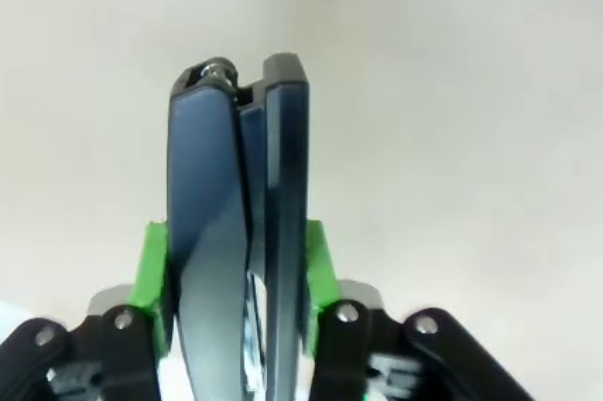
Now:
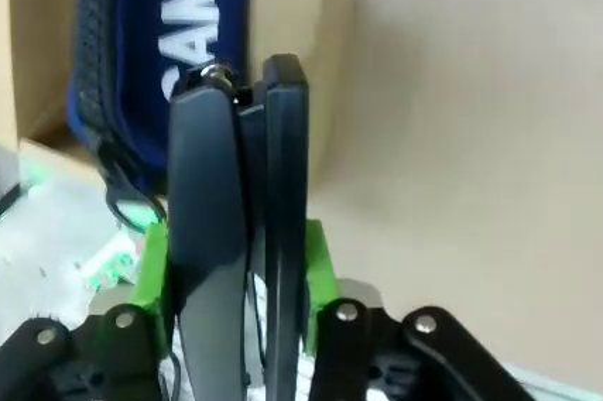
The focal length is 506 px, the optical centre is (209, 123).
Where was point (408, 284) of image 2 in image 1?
[39, 303]
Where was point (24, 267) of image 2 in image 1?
out of view
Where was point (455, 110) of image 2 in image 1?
[15, 188]
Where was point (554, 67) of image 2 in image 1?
[77, 157]
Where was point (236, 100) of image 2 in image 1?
on the gripper
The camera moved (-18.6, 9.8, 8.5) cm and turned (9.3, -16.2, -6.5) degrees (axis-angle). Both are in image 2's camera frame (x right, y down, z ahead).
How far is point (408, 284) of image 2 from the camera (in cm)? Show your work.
In image 1: (39, 303)
Lens distortion: too large to triangulate
Estimated depth ≈ 30.9 cm
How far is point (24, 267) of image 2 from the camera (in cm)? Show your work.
In image 1: out of view, so can't triangulate
Estimated depth ≈ 49.2 cm
